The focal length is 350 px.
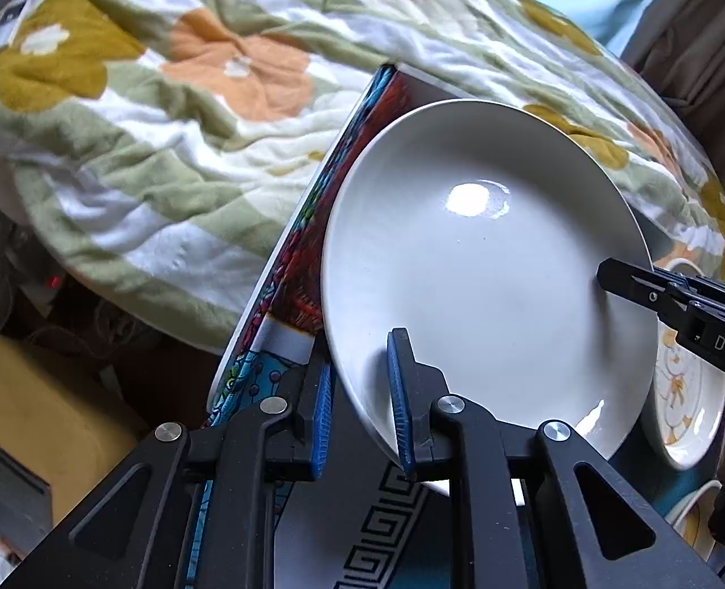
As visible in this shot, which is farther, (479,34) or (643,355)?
(479,34)

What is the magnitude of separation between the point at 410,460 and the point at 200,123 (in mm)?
421

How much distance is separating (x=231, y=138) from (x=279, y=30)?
0.838 feet

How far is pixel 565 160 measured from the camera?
16.0 cm

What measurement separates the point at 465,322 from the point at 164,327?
34.6 centimetres

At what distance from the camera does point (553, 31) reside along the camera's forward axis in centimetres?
57.6

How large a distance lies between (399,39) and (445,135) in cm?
48.0

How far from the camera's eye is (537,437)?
0.070 meters

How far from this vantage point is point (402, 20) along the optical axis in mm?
481

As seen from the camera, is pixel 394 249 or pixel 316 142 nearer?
pixel 394 249

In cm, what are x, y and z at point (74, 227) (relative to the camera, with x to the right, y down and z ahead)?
(-32.4, -6.3, 28.7)

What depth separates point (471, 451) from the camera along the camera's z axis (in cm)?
6.6

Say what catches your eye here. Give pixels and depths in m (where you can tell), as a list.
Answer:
- yellow box [34, 414]
- floral blanket [227, 74]: 0.404 m
- plain white plate [481, 267]: 0.152 m

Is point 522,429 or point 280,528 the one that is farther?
point 280,528

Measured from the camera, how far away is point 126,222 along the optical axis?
304 millimetres

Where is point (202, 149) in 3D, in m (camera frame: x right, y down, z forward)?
(-0.187, -0.164, 0.348)

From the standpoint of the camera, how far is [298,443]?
0.244 feet

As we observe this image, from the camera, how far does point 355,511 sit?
14.3 cm
